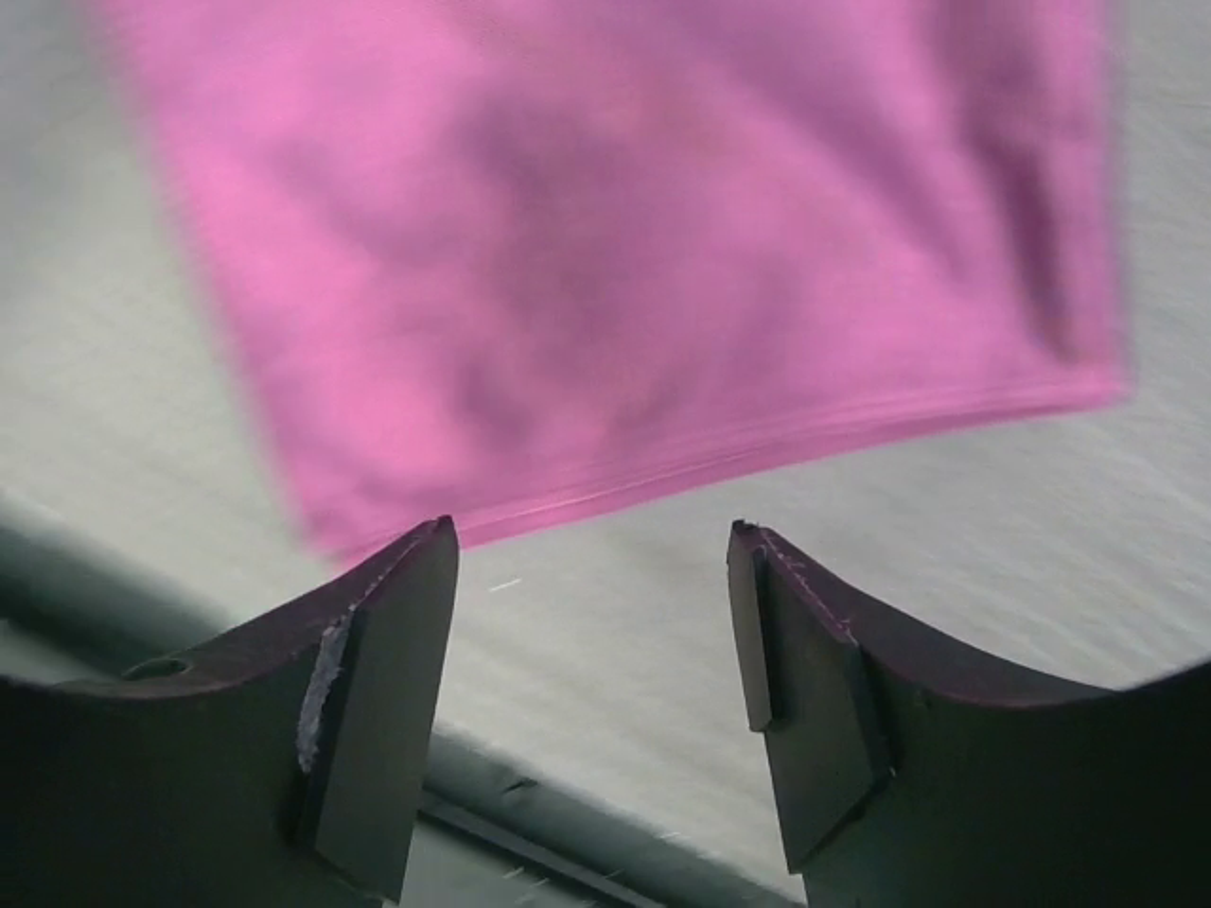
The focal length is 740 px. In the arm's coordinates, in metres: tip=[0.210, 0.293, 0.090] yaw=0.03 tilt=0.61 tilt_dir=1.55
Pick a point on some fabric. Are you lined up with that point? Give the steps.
Fabric: at (549, 263)
Spot straight below the gripper: (590, 444)
Gap right in the picture ≈ -0.011 m
Gap up in the picture ≈ 0.052 m
Picture right, in the arm's axes = (cos(yaw), sin(yaw)) = (cos(0.03), sin(0.03)) = (1.000, 0.030)
Picture up, in the arm's axes = (-sin(yaw), cos(yaw)) = (-0.030, 1.000)
Move = gap right × picture right + gap up × picture up = -0.011 × (1.000, 0.030) + 0.052 × (-0.030, 1.000) = (-0.013, 0.052) m
New position = tip + move = (0.210, 0.293) + (-0.013, 0.052) = (0.197, 0.345) m
Distance to move = √((-0.013)² + 0.052²) = 0.054 m
Lined up (within 0.02 m)? 0.054 ≥ 0.02, so no
